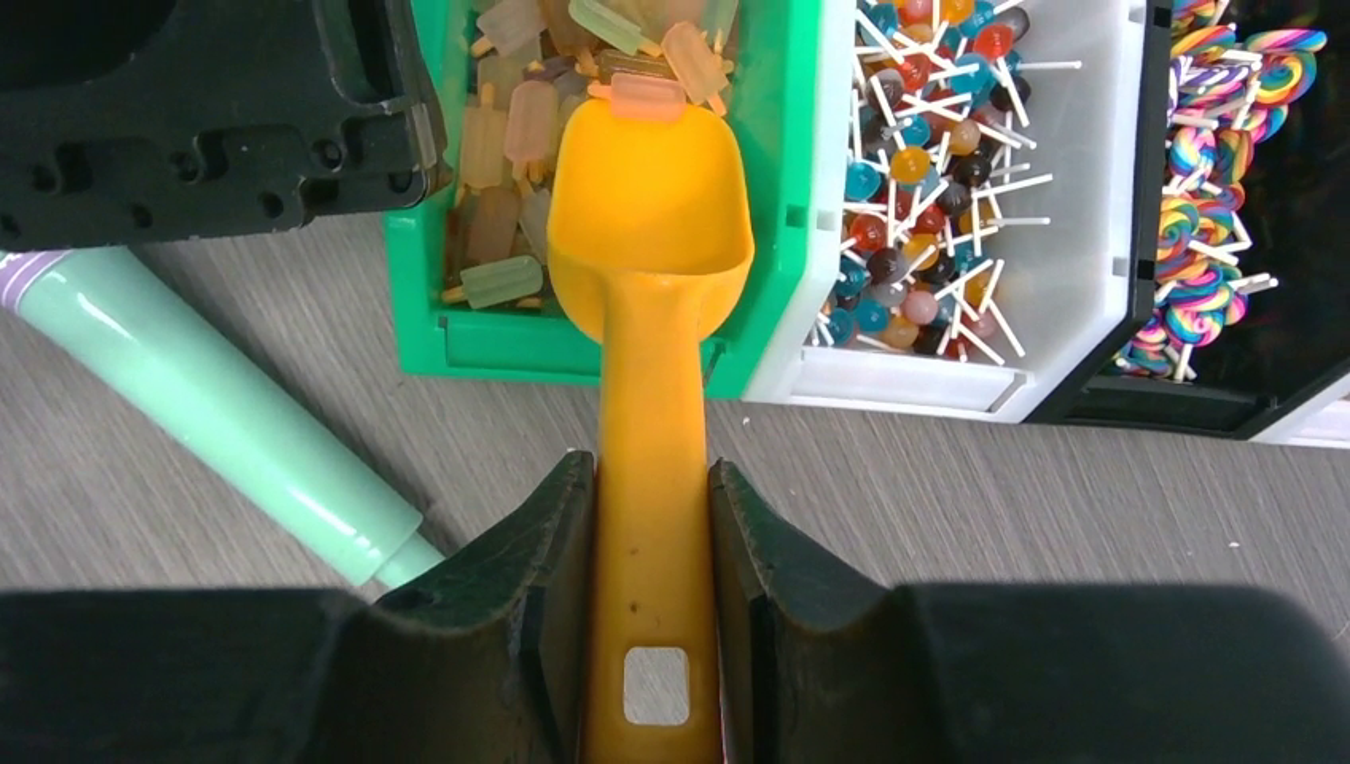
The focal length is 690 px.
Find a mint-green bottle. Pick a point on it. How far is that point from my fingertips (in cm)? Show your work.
Where the fingertips would meet: pixel (652, 474), depth ~ 14.9 cm
Mint-green bottle: pixel (81, 293), depth ~ 20.3 cm
Forward = object depth - fingertip depth = 20.3 - 14.9 = 5.4 cm
Right of the fingertips ~ -17.1 cm
Down from the fingertips ~ -4.7 cm
Total distance = sqrt(forward**2 + right**2 + down**2) = sqrt(5.4**2 + (-17.1)**2 + (-4.7)**2) = 18.5 cm
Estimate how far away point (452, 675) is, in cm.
4.8
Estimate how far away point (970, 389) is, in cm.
26.7
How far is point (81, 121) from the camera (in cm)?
9.0
